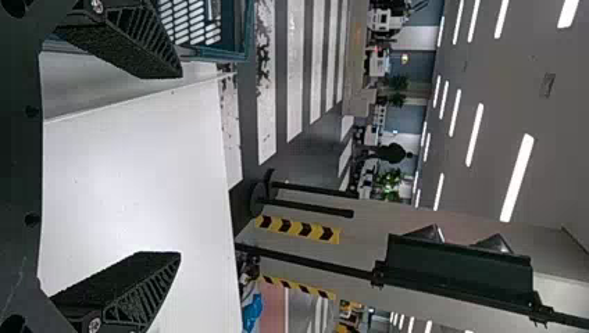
Input: Compared with point <402, 118>, is point <288, 240> farther from the camera? True or false?
Output: false
Input: Compared with point <417, 138>, is point <300, 224> farther from the camera? True or false?
Output: false
Input: Compared with point <60, 108>, is point <292, 233> farther from the camera? True or false?
Output: true
